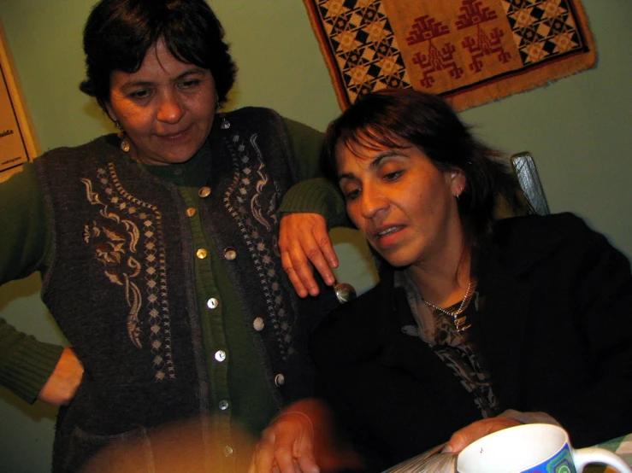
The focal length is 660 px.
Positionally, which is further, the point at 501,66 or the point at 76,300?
the point at 501,66

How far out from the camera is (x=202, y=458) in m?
1.26

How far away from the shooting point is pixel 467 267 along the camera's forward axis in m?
1.34

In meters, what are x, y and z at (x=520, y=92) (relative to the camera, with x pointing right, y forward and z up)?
(0.67, 2.14, 0.47)

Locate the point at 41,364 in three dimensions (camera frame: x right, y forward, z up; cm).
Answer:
(-52, 125, -24)

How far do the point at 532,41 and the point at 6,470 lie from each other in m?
2.57

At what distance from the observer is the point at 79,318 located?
4.17 ft

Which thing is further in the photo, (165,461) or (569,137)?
(569,137)

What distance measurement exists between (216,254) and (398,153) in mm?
418

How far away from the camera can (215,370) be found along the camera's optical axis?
4.12 ft

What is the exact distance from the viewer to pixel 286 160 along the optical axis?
1.47 metres

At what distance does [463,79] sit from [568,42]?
34 centimetres

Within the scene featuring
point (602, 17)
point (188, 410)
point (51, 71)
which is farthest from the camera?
point (51, 71)

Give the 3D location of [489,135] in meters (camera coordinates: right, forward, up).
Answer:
(0.58, 2.18, 0.34)

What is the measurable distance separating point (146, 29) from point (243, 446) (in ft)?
2.67

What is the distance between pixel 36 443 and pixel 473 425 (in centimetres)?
230

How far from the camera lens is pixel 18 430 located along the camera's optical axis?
104 inches

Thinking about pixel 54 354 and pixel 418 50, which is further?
pixel 418 50

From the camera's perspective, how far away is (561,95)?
83.5 inches

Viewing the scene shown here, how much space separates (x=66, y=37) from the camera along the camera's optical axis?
8.09 feet

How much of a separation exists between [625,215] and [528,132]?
0.41m

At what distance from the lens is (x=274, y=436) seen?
3.51 feet

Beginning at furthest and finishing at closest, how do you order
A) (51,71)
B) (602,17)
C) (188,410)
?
(51,71) > (602,17) > (188,410)
